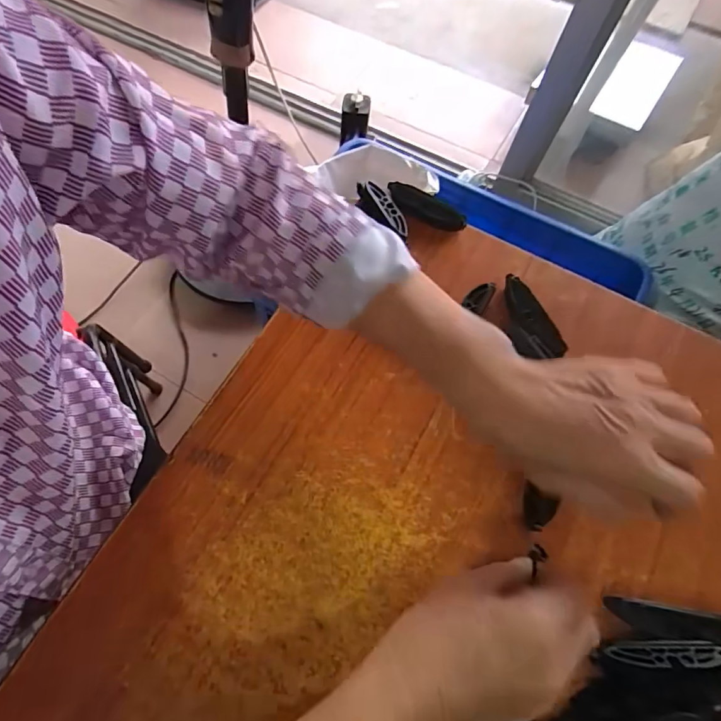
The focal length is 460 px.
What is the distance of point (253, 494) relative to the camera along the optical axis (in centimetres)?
33.0

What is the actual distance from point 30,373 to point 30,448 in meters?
0.062

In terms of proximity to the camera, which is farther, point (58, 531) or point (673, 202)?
point (673, 202)

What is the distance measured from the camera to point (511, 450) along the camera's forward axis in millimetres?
273

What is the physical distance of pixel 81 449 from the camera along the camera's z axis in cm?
38.4

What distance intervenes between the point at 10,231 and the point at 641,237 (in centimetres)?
98.9

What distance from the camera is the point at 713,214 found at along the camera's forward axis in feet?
2.599

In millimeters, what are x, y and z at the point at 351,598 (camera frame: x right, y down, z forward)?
(-8, 162, 311)

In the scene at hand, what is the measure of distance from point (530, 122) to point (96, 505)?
1.100 meters

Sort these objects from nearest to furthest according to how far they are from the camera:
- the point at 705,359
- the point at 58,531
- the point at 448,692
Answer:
the point at 448,692 < the point at 58,531 < the point at 705,359

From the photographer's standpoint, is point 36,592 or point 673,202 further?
point 673,202

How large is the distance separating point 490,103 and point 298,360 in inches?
52.45

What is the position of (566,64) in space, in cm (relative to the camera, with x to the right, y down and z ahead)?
(39.8, -58.2, 93.9)

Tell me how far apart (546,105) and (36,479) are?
1.125 metres

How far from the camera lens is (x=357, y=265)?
275mm

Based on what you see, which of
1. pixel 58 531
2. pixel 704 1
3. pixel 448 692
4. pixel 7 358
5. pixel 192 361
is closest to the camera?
pixel 7 358

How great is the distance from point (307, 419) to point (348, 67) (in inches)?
59.04

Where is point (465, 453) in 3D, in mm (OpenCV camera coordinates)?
(78, 71, 358)

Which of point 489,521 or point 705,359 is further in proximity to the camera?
point 705,359

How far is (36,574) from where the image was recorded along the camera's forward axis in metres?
0.289

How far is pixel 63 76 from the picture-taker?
0.593 ft

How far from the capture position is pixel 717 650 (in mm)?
299

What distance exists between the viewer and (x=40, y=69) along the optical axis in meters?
0.175
